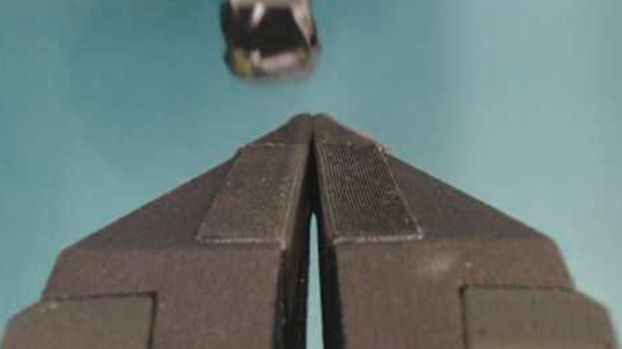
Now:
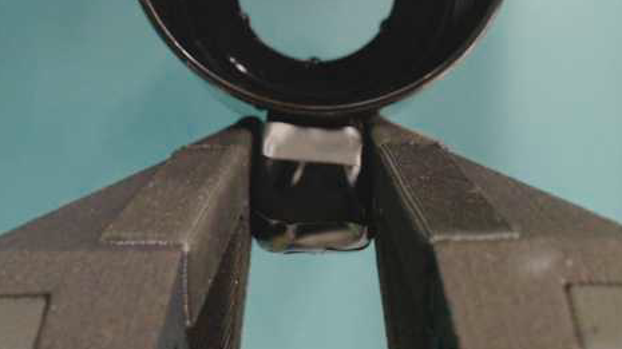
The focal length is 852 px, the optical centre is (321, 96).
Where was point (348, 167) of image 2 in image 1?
moved
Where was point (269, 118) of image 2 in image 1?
moved
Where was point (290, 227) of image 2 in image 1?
moved
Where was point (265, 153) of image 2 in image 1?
moved
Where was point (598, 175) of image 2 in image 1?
out of view
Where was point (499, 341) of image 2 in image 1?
on the gripper
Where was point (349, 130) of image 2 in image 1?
moved
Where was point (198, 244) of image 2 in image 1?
on the gripper
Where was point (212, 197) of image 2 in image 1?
on the gripper
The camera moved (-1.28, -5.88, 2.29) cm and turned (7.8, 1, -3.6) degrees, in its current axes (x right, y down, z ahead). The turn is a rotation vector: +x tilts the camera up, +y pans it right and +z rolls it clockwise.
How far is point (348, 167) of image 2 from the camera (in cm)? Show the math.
Match in image 1: it moved, so can't triangulate
Depth by eye ≈ 13.4 cm
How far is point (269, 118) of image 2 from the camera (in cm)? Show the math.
Match in image 1: it moved, so can't triangulate
Depth by eye ≈ 13.6 cm
